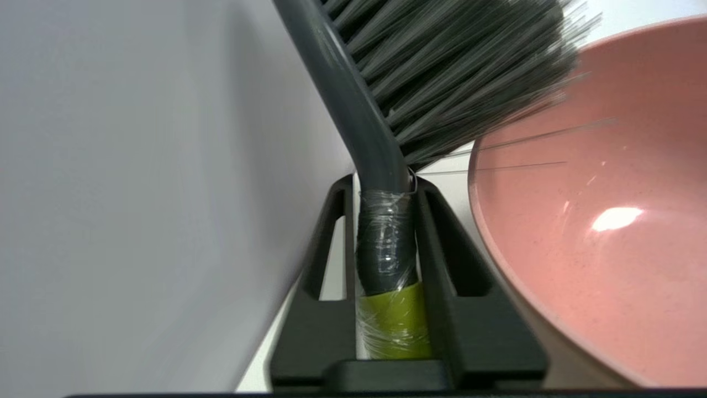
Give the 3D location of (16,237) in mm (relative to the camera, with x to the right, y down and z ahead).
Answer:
(-104, 10, 108)

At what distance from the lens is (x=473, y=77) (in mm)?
105

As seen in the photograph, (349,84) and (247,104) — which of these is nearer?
(349,84)

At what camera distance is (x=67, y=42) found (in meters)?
0.112

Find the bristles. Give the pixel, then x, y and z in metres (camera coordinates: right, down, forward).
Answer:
[453,72], at (0.028, -0.039, 0.105)

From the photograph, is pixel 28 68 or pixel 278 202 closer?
pixel 28 68

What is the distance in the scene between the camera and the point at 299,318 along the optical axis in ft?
0.247

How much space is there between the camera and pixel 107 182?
0.416ft

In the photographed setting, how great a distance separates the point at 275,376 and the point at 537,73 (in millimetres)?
105

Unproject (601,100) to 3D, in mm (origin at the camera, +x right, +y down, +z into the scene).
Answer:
(114, -48, 166)

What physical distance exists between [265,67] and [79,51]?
8.3cm

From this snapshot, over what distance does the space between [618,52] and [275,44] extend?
161 mm

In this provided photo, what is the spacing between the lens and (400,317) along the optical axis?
99 millimetres

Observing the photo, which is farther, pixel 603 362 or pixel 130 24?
pixel 130 24

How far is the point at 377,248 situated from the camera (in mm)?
103

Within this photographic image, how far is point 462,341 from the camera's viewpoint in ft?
0.225

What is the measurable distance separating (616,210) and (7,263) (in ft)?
0.786

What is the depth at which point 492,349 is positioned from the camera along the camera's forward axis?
0.067 metres
